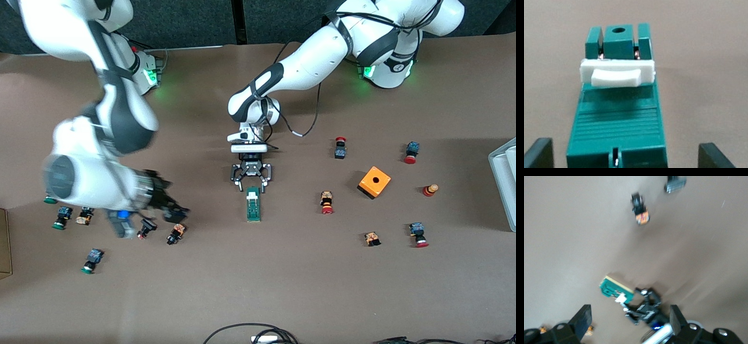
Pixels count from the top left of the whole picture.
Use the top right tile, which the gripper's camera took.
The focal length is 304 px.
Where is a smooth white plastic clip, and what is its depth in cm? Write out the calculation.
Position in the image: (617, 72)
Edge pixels: (580, 72), (654, 73)
Size in the image = sqrt((654 - 580)**2 + (73 - 72)**2) = 74 px
Physical size ~ 3.8 cm
Depth = focal length * physical size / size in the image = 304 * 3.8 / 74 = 15.6 cm
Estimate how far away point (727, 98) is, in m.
0.203
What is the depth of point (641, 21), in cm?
34.3
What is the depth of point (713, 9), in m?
0.367
